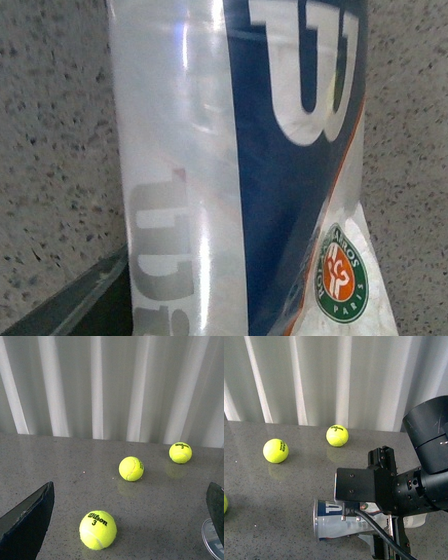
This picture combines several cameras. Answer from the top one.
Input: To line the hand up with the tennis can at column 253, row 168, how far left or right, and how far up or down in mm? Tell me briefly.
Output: Shift 11 mm to the left and 31 mm up.
